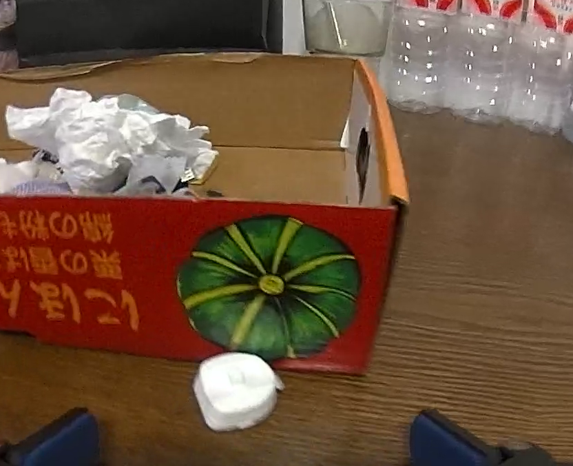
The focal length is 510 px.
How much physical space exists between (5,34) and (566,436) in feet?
1.962

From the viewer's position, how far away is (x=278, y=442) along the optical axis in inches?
6.13

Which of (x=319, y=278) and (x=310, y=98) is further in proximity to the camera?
(x=310, y=98)

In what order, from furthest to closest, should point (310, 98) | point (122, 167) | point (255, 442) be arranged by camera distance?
point (310, 98) > point (122, 167) > point (255, 442)

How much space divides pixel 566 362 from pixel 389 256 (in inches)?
4.15

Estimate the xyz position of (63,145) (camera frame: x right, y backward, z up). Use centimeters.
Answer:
(-9.8, -21.1, 4.1)

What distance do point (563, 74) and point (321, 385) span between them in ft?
1.404

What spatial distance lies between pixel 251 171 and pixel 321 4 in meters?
0.232

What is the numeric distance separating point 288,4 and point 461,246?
355 mm

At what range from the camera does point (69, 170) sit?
215 mm

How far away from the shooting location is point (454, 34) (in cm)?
44.3

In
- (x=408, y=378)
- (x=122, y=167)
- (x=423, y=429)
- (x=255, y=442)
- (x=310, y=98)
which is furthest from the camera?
(x=310, y=98)

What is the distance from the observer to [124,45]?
1.442ft

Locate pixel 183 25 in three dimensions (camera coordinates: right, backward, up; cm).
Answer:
(-8.8, -42.2, 18.5)

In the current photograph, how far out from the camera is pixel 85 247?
15.8 cm

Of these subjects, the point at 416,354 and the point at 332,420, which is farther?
the point at 416,354

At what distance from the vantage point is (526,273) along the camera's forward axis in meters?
0.247

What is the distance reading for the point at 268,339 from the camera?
0.566 feet

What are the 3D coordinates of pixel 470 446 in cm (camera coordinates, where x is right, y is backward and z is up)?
(4.2, -10.2, -4.6)

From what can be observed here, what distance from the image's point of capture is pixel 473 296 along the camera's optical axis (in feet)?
0.745

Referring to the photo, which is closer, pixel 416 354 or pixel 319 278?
pixel 319 278

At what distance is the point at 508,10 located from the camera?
16.32 inches

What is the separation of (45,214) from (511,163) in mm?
351
